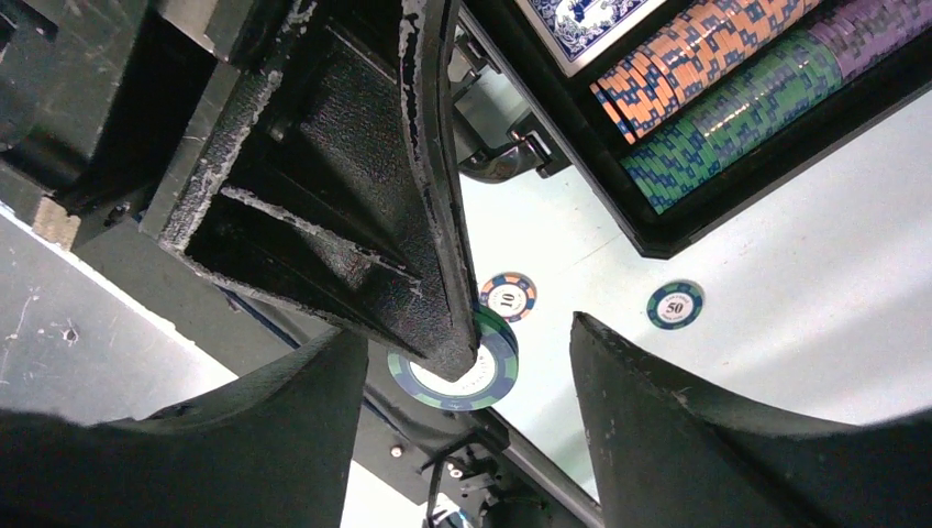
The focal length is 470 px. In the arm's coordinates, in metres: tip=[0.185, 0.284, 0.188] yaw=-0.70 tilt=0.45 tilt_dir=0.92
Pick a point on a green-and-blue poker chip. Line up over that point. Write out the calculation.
Green-and-blue poker chip: pixel (674, 303)
Where the gripper would land: (468, 320)
Offset right in the picture ≈ 0.147 m
Offset up in the picture ≈ -0.094 m, ignoring height (the point only appears above the landing spot because of the viewpoint)
Picture right, in the arm's axes = (cos(yaw), sin(yaw)) = (cos(-0.70), sin(-0.70)) = (0.765, -0.644)
Picture up, in the arm's axes = (-sin(yaw), cos(yaw)) = (0.644, 0.765)
Move = offset right × picture right + offset up × picture up = 0.147 × (0.765, -0.644) + (-0.094) × (0.644, 0.765) = (0.052, -0.167) m
Goal = tip + move = (0.185, 0.284) + (0.052, -0.167) = (0.237, 0.117) m
Distance to move = √(0.052² + (-0.167)²) = 0.175 m
Already lined up (within 0.02 m)? 0.175 ≥ 0.02, so no
